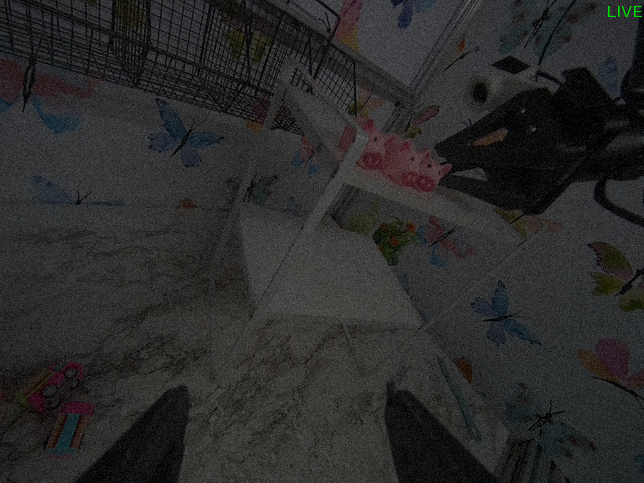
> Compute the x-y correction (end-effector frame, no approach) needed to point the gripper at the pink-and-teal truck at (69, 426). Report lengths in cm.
21.2cm to the left and 17.9cm down.
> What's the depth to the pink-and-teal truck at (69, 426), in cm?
26.4cm.
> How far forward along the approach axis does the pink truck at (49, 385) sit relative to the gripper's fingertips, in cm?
13.0cm.
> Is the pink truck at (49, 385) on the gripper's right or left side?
Left.
